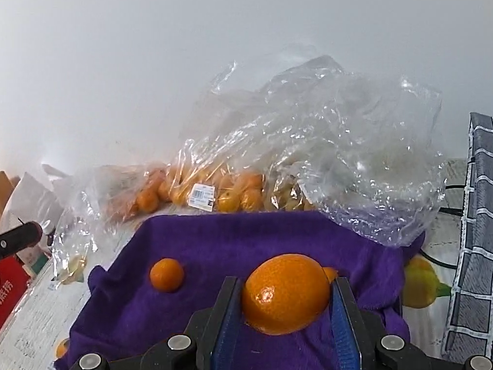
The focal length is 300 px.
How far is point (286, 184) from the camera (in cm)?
39.7
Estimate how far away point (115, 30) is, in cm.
39.0
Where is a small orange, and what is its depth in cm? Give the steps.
Position in the image: (166, 275)
Edge pixels: (154, 263), (179, 288)
Span in pixels = sqrt((179 - 154)^2 + (288 - 263)^2) = 35 px
True span: about 4.0 cm
Depth = focal length * true span / span in pixels = 300 * 4.0 / 35 = 34.3 cm
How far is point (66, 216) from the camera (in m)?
0.419
